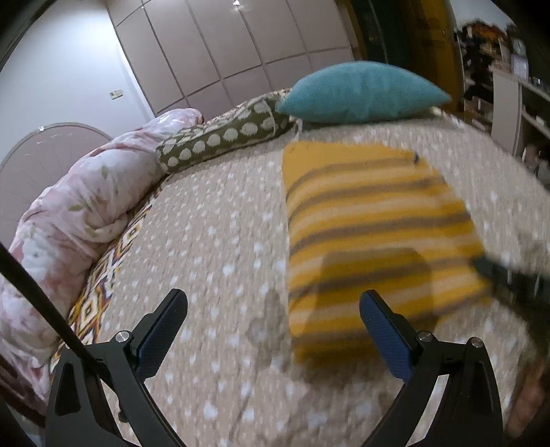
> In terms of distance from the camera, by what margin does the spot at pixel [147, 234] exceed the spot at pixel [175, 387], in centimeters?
24.1
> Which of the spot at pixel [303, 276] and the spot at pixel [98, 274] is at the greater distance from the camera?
spot at pixel [98, 274]
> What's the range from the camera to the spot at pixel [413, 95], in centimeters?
32.5
